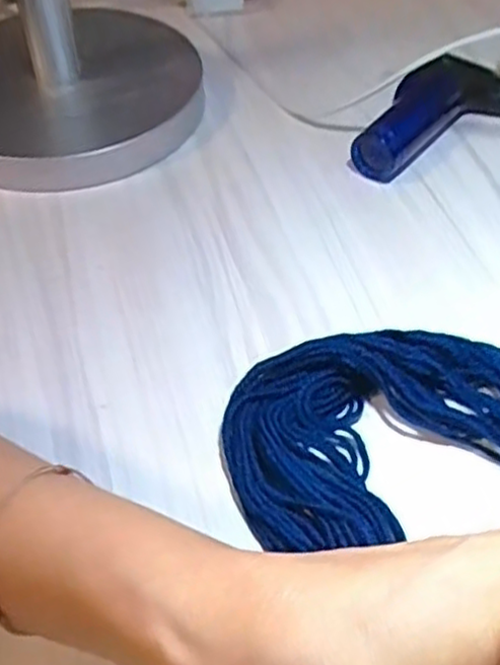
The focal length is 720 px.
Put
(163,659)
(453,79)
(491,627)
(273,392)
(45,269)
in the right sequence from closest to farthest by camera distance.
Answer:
1. (491,627)
2. (163,659)
3. (273,392)
4. (45,269)
5. (453,79)

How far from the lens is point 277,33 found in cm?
53.9

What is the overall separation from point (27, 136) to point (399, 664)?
0.355 metres

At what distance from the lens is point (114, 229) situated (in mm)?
393

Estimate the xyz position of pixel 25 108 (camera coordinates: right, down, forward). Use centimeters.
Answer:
(-13.2, -13.1, 43.1)

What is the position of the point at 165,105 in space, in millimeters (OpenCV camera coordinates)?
(-49, -132, 430)

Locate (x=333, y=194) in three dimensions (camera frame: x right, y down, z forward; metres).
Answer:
(0.048, -0.079, 0.423)

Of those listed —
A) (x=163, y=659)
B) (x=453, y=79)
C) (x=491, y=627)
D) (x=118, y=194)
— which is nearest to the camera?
(x=491, y=627)

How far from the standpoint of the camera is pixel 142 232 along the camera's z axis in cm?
38.7

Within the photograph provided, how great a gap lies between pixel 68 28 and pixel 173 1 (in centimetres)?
15.0

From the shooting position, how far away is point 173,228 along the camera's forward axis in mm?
386

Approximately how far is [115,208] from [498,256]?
8.29 inches

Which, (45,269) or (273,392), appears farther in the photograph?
(45,269)

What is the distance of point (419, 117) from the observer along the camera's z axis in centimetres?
42.9

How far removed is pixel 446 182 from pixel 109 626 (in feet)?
1.073

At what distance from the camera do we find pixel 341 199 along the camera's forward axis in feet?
1.381

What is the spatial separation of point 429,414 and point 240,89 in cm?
29.2

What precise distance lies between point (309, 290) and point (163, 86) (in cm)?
16.3

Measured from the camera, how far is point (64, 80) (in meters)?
0.446

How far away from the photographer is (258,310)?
0.360 metres

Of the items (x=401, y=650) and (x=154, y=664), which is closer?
(x=401, y=650)

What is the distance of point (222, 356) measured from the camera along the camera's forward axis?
0.335m

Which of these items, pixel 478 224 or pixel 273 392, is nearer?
pixel 273 392
